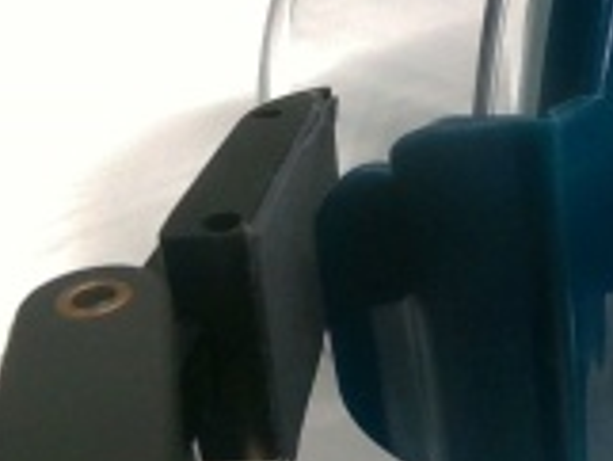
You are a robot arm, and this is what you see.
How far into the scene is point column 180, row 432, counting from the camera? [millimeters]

65

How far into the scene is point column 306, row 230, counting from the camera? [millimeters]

97

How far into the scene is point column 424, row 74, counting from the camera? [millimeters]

119

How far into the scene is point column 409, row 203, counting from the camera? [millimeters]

88

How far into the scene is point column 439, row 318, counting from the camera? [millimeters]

90

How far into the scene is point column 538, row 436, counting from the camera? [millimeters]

89

